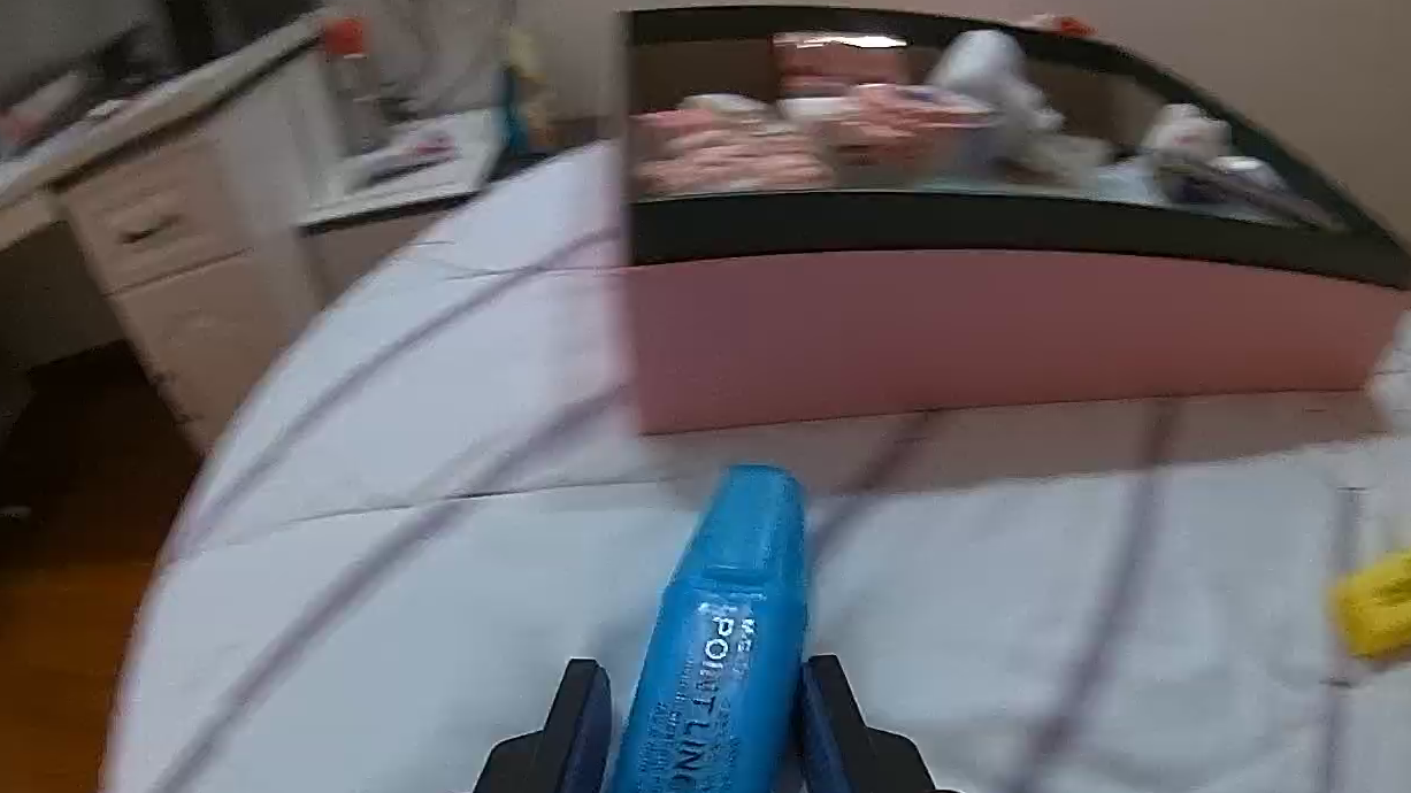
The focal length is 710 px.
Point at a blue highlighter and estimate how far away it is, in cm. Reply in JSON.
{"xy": [702, 752], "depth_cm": 9.9}
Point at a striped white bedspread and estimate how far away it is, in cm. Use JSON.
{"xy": [1114, 777], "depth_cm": 10.3}
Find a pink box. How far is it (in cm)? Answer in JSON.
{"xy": [999, 328], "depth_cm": 15.2}
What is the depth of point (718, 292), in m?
0.140
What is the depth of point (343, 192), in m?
0.959
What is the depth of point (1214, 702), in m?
0.110
